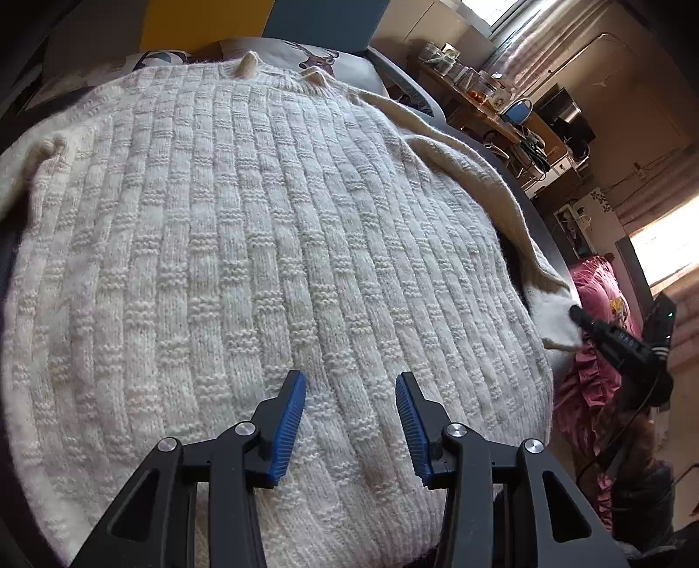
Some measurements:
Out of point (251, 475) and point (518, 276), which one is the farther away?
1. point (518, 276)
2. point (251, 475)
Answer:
1. point (518, 276)
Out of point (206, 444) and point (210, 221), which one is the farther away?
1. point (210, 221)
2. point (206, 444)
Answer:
1. point (210, 221)
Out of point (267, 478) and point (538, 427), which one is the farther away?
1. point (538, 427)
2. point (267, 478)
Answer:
1. point (538, 427)
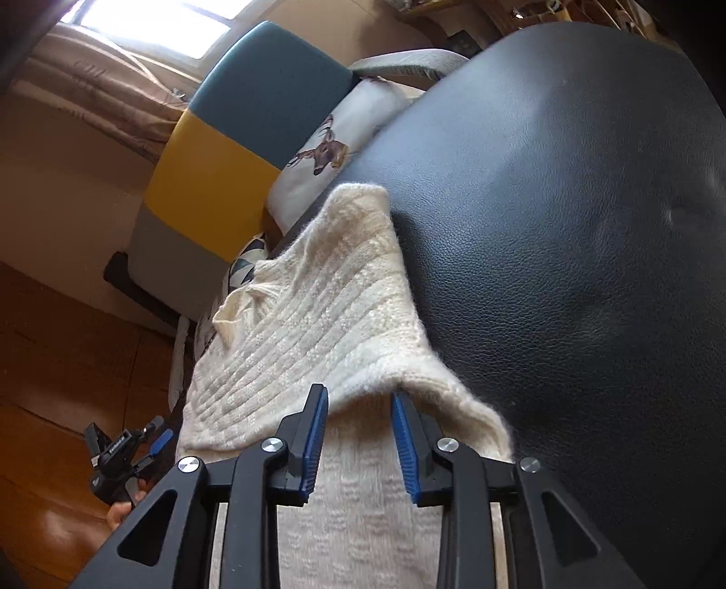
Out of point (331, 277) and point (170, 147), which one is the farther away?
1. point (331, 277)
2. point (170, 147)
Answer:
2. point (170, 147)
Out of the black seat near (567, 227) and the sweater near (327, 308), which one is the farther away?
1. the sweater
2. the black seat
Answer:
1. the sweater
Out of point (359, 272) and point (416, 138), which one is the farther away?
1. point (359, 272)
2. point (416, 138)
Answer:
2. point (416, 138)
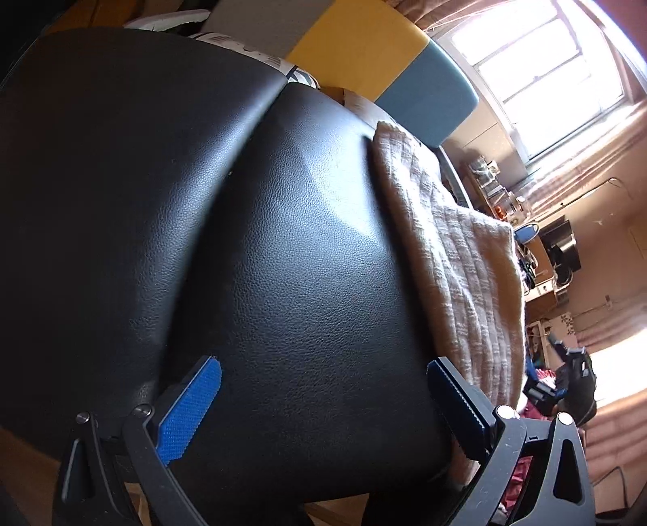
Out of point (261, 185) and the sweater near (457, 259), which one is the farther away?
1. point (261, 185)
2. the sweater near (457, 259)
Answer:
2. the sweater near (457, 259)
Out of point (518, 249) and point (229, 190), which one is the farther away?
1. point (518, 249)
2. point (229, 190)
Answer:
1. point (518, 249)
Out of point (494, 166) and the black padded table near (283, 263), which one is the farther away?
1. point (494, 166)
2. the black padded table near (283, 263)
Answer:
1. point (494, 166)
